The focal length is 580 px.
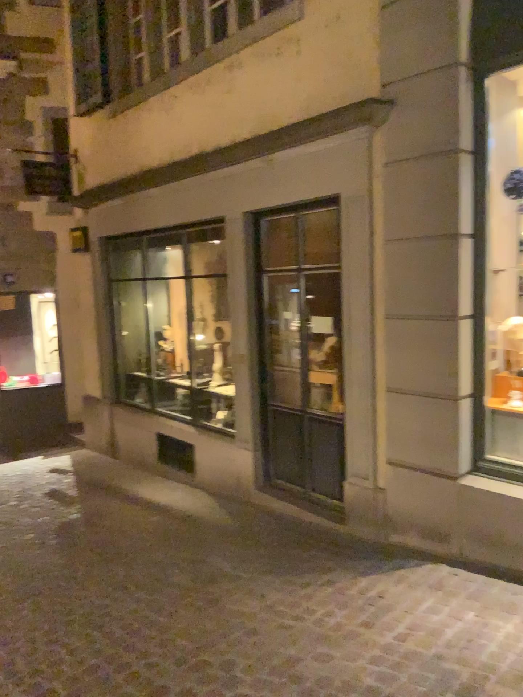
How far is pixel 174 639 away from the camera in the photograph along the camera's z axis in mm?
2965

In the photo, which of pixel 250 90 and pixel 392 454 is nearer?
pixel 392 454

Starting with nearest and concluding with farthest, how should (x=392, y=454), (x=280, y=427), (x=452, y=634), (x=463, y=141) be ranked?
(x=452, y=634)
(x=463, y=141)
(x=392, y=454)
(x=280, y=427)

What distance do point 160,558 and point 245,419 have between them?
4.57ft

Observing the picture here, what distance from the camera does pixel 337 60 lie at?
3.85 m

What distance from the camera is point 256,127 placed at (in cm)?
454

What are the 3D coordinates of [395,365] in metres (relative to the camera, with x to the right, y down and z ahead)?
(0.87, 0.16, 3.77)

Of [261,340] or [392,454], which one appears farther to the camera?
[261,340]

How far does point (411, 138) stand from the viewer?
3.51 metres

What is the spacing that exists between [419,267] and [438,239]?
0.20 m

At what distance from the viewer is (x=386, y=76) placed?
11.8ft

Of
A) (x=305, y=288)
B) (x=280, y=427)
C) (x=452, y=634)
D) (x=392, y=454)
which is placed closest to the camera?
(x=452, y=634)

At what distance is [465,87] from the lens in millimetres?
3277

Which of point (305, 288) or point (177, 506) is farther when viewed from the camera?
point (177, 506)

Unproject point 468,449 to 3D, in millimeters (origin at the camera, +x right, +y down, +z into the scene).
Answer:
(1260, 657, 3523)

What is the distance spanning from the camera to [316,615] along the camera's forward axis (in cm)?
305

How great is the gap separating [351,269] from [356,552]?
6.11 feet

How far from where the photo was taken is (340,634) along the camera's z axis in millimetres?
2854

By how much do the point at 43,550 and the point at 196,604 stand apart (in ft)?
5.34

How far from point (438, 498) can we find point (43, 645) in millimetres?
2395

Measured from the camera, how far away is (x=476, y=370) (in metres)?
3.52

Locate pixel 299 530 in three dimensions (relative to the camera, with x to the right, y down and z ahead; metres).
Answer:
(0.29, 1.39, 4.26)

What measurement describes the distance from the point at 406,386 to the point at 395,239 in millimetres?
937
